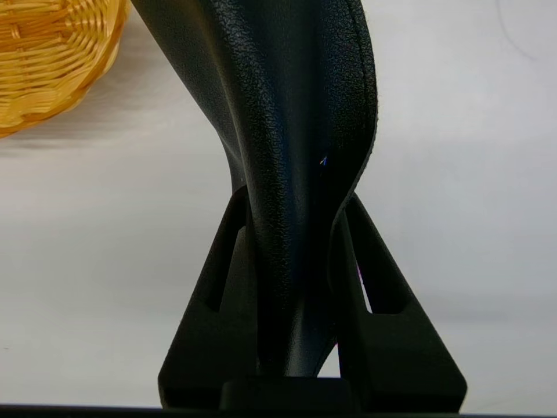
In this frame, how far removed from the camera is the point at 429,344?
78 millimetres

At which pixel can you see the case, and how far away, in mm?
[282,116], 91 mm

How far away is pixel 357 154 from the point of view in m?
0.10

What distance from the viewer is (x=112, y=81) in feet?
0.77

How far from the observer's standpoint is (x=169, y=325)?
0.840 ft

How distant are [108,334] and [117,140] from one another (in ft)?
0.44

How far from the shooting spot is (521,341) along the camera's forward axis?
27.4 cm

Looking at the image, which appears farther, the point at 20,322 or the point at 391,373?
the point at 20,322

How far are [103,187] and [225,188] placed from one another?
0.08 meters

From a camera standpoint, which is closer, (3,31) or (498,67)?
(3,31)

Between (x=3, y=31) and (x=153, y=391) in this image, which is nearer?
(x=3, y=31)

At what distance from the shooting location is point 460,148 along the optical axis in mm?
254

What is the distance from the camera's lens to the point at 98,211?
0.24 m

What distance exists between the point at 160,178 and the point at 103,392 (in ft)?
0.52

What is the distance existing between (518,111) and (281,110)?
0.23 meters

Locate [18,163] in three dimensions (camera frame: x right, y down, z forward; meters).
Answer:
(-0.173, -0.030, 0.237)

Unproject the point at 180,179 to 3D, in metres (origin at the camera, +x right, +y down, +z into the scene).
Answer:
(-0.066, -0.019, 0.245)

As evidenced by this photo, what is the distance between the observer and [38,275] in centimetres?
24.6
